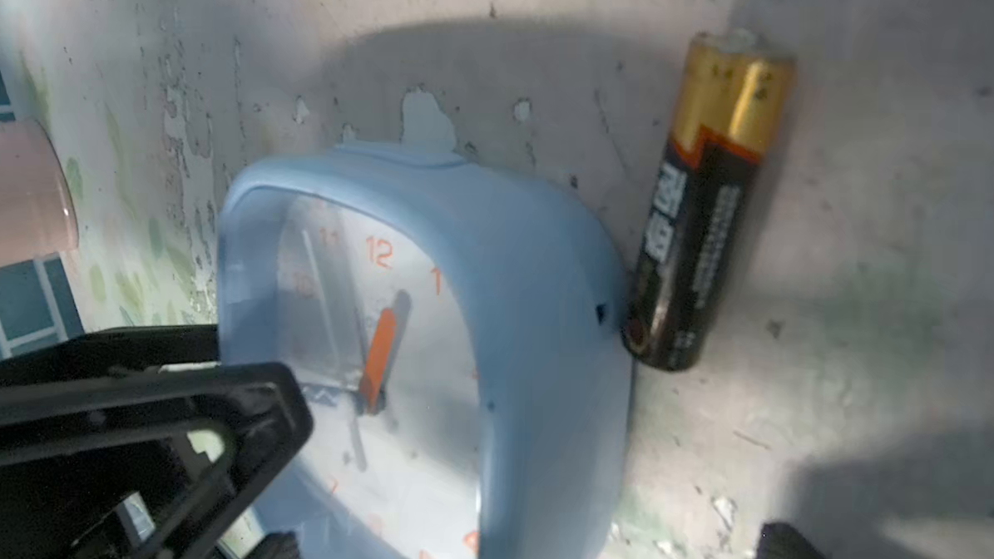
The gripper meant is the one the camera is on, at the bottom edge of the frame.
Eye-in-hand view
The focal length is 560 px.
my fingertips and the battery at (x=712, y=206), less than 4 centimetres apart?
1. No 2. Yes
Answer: 1
